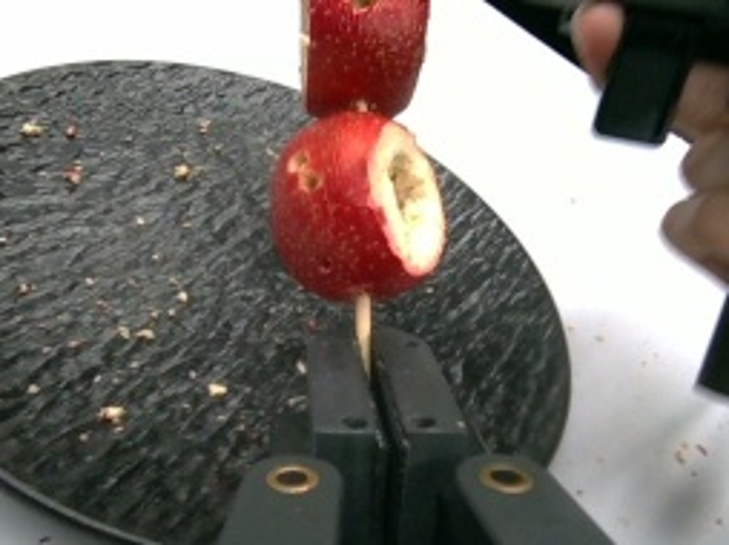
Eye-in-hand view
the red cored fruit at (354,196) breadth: 1.0 in
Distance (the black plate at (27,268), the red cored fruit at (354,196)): 4.6 in
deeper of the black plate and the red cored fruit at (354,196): The black plate
